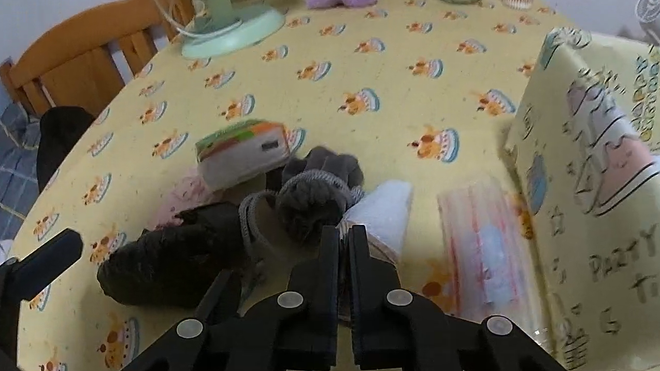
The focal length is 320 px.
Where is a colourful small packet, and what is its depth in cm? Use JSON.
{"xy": [249, 147], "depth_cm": 17.4}
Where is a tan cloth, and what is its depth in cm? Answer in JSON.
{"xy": [427, 80], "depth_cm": 28.5}
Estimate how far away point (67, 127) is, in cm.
57.0
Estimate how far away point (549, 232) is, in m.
0.125
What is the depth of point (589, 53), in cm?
12.5
